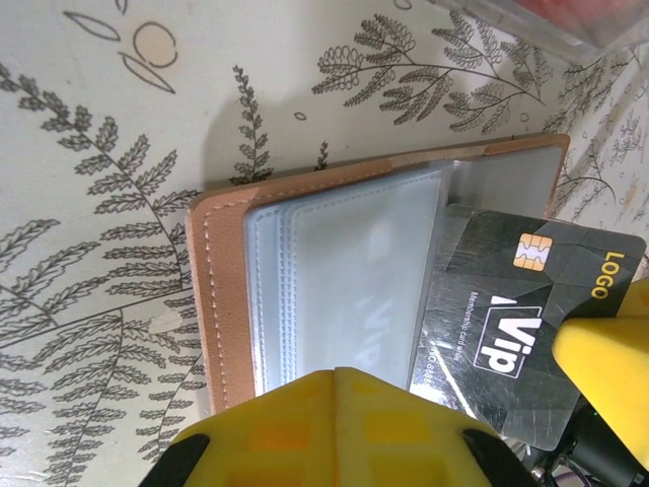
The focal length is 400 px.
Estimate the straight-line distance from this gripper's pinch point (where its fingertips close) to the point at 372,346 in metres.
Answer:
0.034

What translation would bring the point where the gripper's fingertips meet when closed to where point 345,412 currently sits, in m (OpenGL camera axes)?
(0.001, 0.005, 0.024)

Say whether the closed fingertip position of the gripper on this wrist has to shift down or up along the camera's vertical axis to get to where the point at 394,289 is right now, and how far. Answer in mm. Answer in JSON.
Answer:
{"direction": "up", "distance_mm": 20}

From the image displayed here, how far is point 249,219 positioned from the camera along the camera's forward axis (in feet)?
0.278

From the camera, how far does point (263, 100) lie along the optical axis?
0.086 meters

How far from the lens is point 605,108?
0.191 metres

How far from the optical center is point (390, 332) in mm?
130

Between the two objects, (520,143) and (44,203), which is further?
(520,143)

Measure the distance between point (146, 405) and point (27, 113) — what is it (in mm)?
70

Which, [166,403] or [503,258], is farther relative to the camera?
[503,258]

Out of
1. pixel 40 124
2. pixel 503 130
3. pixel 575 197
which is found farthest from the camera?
pixel 575 197

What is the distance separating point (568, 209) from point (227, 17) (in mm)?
201

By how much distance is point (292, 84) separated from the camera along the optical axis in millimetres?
88

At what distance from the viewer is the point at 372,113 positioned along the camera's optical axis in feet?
0.345

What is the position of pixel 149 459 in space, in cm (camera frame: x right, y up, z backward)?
(-4.7, -5.7, -10.3)

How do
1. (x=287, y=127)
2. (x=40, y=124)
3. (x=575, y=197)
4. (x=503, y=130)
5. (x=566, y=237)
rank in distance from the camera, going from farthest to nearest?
(x=575, y=197) > (x=503, y=130) > (x=566, y=237) > (x=287, y=127) > (x=40, y=124)

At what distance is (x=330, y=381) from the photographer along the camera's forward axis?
83 mm

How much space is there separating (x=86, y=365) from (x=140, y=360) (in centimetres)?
1.1

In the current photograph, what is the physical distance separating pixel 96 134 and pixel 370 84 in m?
0.065

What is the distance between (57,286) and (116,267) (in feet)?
0.035

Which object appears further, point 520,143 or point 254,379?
point 520,143

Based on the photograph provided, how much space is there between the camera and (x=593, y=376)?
11.2 centimetres

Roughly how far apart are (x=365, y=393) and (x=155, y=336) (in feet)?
0.164

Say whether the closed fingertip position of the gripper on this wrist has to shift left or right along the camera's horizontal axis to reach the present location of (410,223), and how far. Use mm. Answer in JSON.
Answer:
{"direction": "right", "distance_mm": 22}

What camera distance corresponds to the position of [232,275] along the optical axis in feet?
0.293

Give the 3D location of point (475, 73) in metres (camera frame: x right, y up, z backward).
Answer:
(0.046, 0.054, -0.124)

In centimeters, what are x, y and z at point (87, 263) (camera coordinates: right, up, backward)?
(-4.7, -0.4, -7.7)
